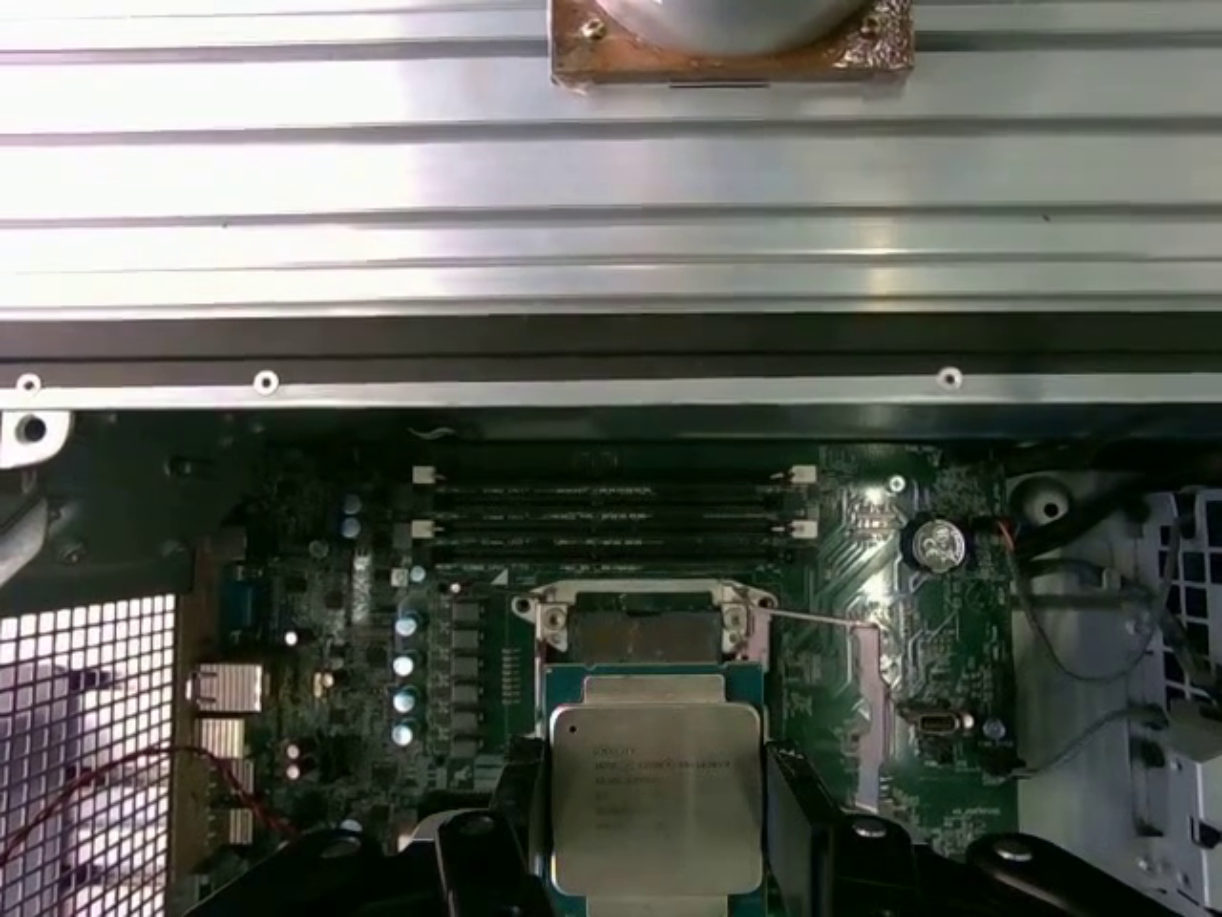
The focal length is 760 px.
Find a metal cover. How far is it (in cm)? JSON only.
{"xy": [655, 782], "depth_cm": 14.6}
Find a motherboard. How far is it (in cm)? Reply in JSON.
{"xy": [422, 577], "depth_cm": 29.4}
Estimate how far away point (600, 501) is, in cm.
29.7
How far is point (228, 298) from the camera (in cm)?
32.9
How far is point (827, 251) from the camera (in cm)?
32.5
